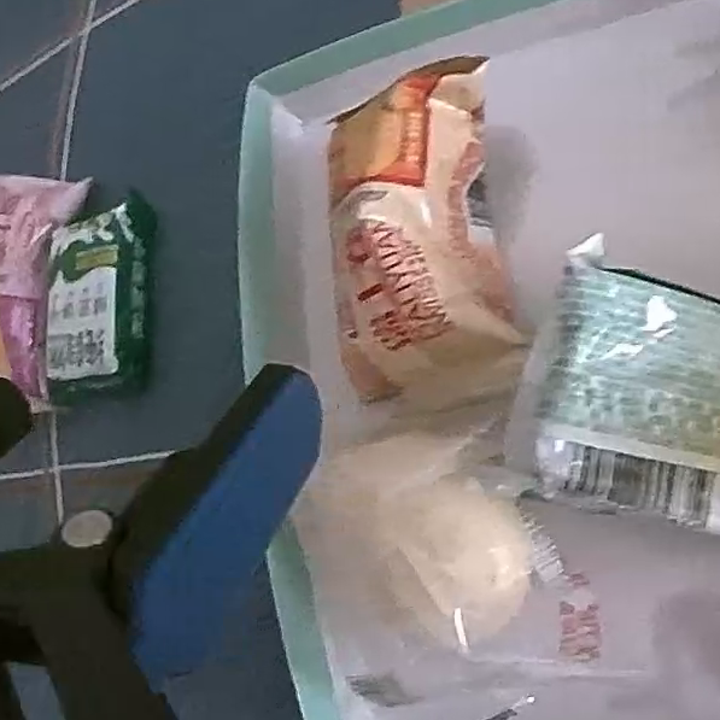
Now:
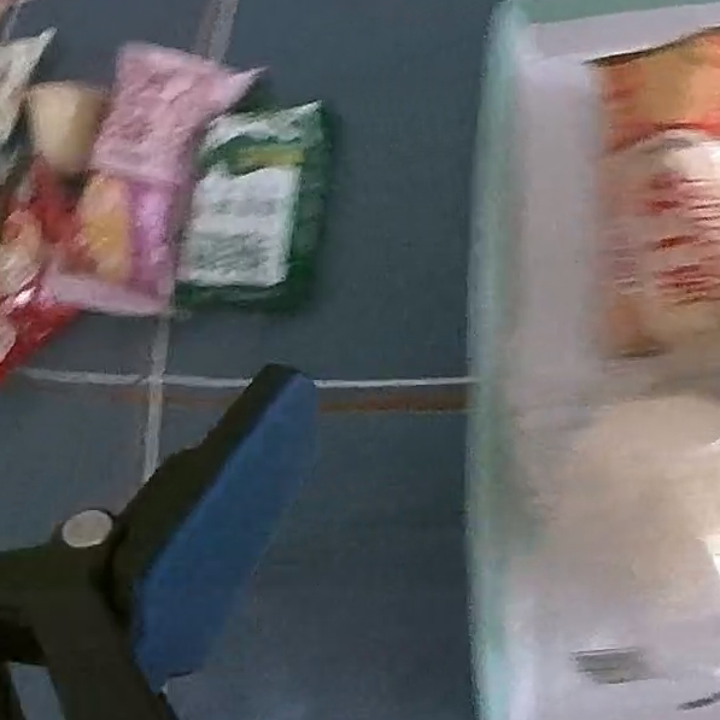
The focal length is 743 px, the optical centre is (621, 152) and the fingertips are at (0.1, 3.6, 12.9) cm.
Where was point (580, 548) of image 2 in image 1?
[338, 583]
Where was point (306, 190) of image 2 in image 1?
[126, 285]
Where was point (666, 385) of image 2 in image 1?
[396, 425]
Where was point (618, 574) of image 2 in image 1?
[366, 606]
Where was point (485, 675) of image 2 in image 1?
[305, 703]
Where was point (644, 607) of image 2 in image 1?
[394, 635]
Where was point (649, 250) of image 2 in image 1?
[359, 301]
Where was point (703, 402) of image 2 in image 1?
[422, 439]
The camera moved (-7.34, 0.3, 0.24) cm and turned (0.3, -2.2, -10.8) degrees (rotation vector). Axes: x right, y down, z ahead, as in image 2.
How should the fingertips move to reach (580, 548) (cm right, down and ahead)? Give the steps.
Match in image 1: (338, 583)
Lens distortion: too large to triangulate
Depth by eye: about 14.7 cm
Right of the camera: about -0.9 cm
Down from the camera: about 8.7 cm
Offset = (right, down, depth) - fingertips = (-0.9, 8.7, 14.7) - (0.1, 3.6, 12.9) = (-1.0, 5.1, 1.8) cm
Between the fingers? no
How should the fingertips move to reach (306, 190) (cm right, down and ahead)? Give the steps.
Match in image 1: (126, 285)
Lens distortion: too large to triangulate
Depth by eye: about 23.3 cm
Right of the camera: about -10.5 cm
Down from the camera: about 1.3 cm
Offset = (right, down, depth) - fingertips = (-10.5, 1.3, 23.3) - (0.1, 3.6, 12.9) = (-10.6, -2.3, 10.4) cm
Between the fingers? no
